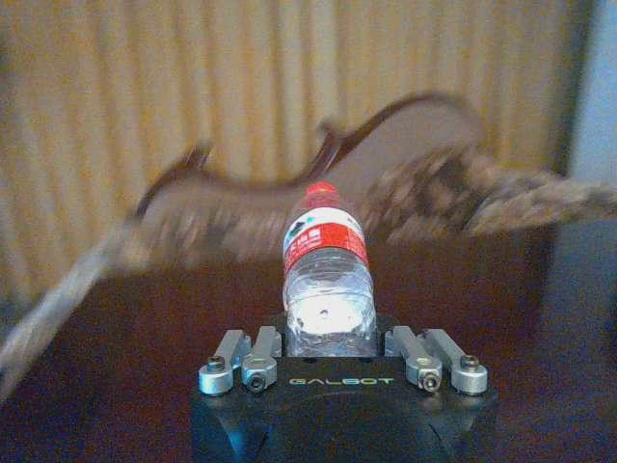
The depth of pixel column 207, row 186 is 1.64 m.
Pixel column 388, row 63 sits 2.23 m from the camera.
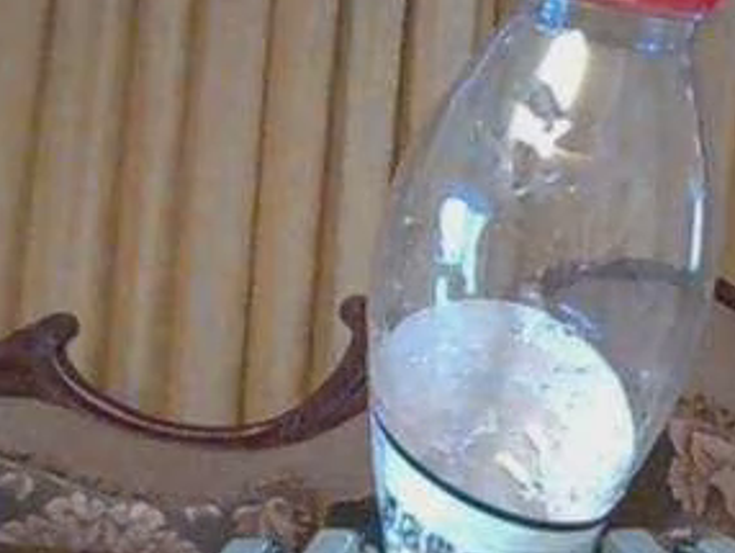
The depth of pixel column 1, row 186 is 2.46 m.
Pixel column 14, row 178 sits 2.46 m from the camera.
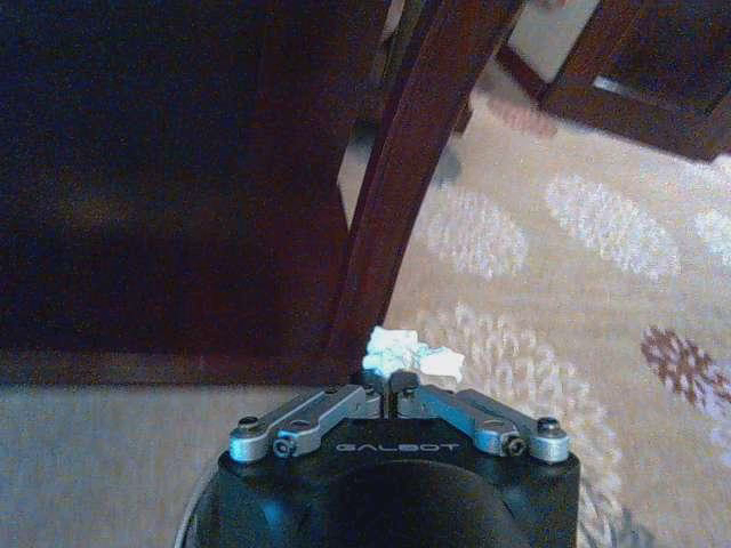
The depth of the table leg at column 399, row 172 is 0.48 m.
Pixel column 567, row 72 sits 1.71 m from the camera.
